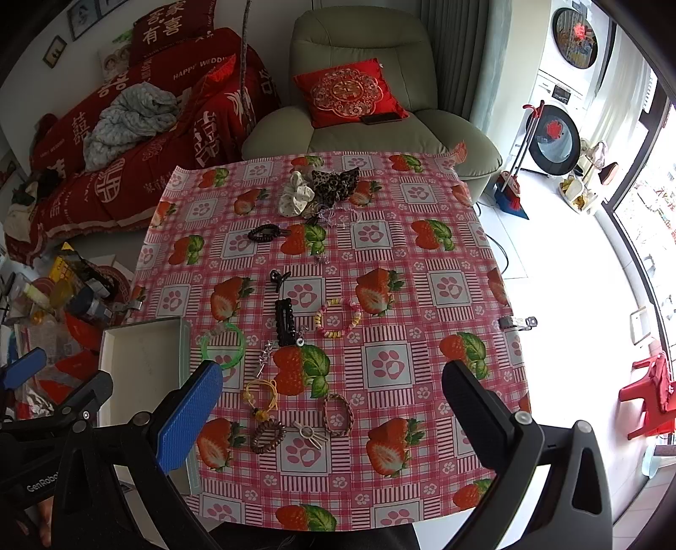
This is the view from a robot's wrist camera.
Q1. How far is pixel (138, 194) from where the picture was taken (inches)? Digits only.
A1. 40.7

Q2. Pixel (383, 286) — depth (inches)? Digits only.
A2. 16.8

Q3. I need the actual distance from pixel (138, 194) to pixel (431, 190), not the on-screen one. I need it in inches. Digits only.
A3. 54.3

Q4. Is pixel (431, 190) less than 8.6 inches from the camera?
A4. nope

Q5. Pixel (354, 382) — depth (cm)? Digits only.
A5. 35.7

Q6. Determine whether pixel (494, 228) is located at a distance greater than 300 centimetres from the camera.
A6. nope

